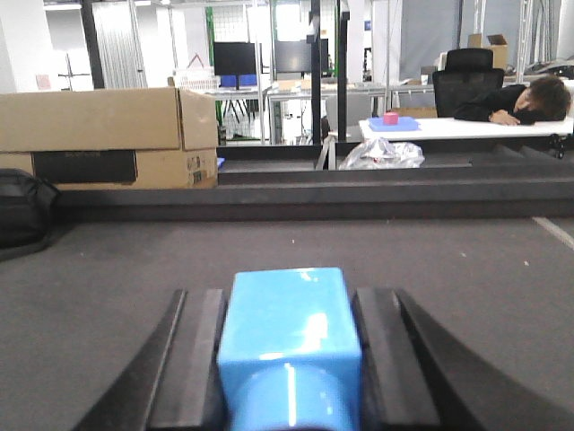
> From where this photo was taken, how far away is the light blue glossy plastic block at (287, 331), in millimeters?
About 90 mm.
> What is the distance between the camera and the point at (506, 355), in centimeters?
About 54.4 cm.
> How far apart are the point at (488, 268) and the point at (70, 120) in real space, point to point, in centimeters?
About 93.8 cm.
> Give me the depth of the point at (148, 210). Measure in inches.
About 41.6 in.
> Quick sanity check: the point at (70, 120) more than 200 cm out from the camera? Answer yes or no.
No.
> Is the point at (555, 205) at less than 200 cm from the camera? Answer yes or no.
Yes.
